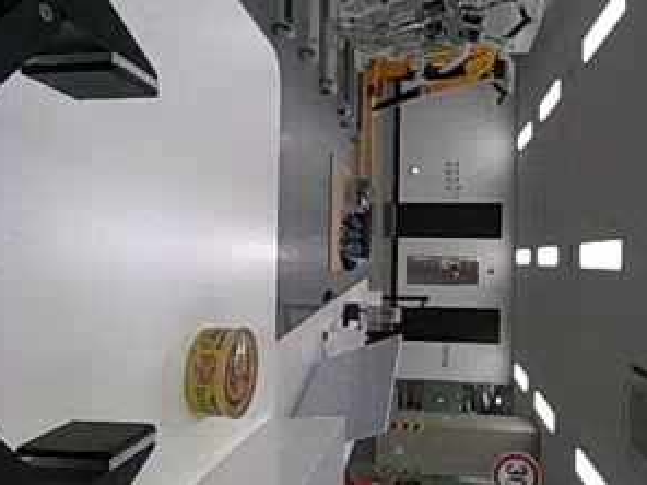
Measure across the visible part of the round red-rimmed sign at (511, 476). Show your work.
True size ≈ 44.9 cm
Endpoints: (492, 476), (540, 476)
Size in the image = 540 - 492 = 48 px
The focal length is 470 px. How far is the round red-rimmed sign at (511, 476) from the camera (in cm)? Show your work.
Distance = focal length · true size / size in the image = 470 · 44.9 / 48 = 439.6 cm
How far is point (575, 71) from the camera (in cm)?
639.2
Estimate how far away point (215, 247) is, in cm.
42.2
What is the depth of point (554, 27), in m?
7.71
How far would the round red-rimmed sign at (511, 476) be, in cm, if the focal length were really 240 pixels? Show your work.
Distance = focal length · true size / size in the image = 240 · 44.9 / 48 = 224.5 cm
